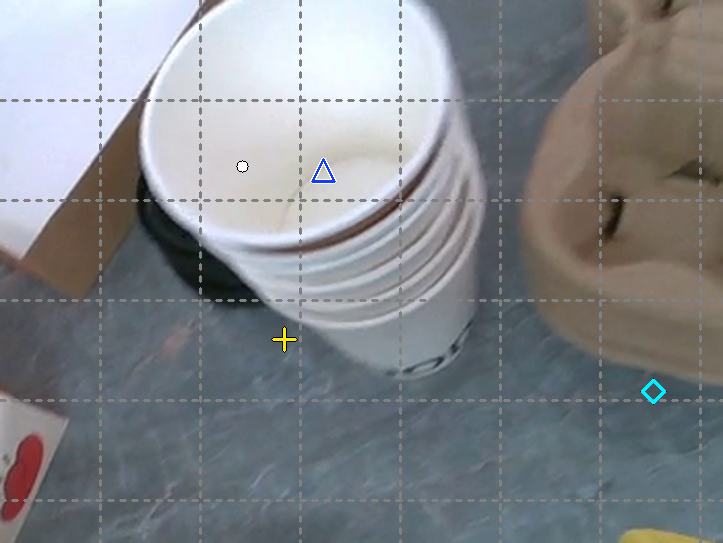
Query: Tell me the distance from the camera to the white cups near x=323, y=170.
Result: About 30.5 cm
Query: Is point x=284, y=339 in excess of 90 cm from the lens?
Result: No
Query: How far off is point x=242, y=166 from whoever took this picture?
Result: About 27.1 cm
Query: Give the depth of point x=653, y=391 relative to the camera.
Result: About 34.6 cm
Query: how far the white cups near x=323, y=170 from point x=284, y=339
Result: About 11.4 cm
